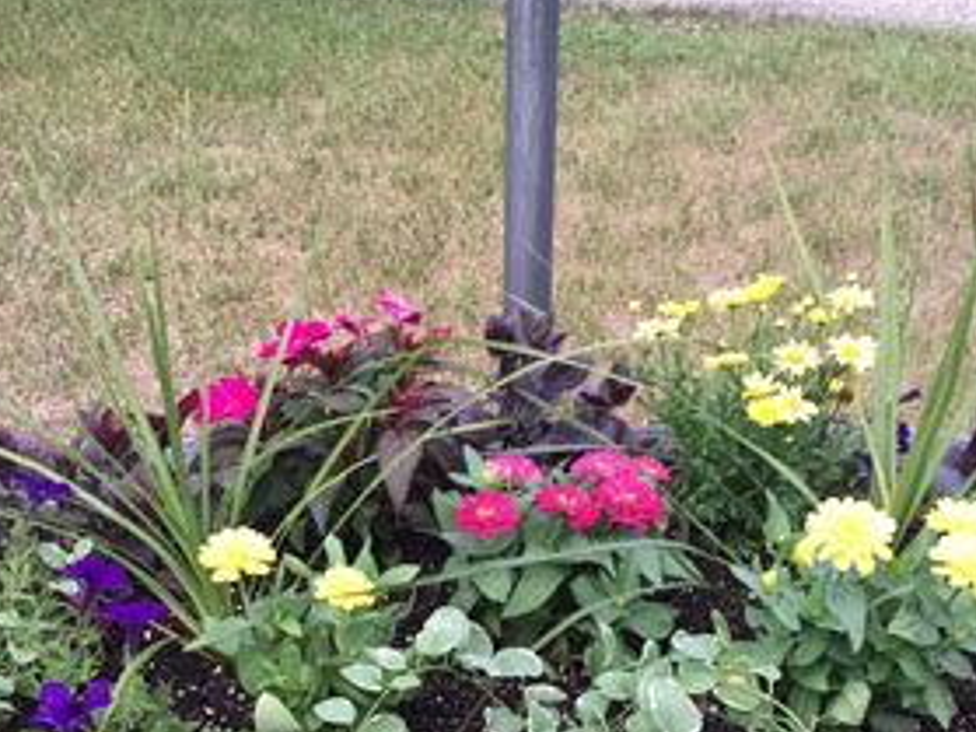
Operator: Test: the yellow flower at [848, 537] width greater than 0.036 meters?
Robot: yes
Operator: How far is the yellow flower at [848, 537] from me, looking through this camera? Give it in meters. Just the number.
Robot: 1.64
